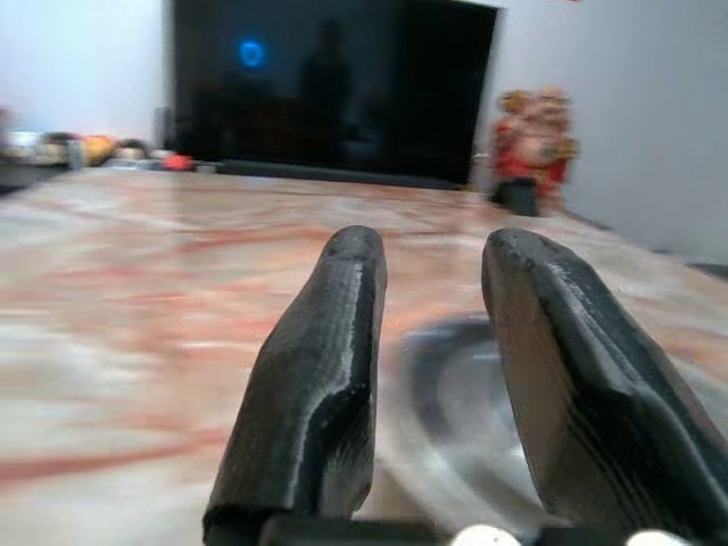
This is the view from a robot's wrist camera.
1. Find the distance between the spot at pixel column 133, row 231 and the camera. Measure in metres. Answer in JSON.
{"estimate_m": 0.505}
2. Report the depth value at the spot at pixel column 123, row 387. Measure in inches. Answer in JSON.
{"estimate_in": 9.6}
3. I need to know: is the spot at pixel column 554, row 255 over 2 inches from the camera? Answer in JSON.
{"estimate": true}
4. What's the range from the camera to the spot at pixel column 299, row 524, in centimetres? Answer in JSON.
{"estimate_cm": 6.4}
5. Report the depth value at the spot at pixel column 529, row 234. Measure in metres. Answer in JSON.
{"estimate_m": 0.090}
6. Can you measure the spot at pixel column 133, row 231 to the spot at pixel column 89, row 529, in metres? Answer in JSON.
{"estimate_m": 0.402}
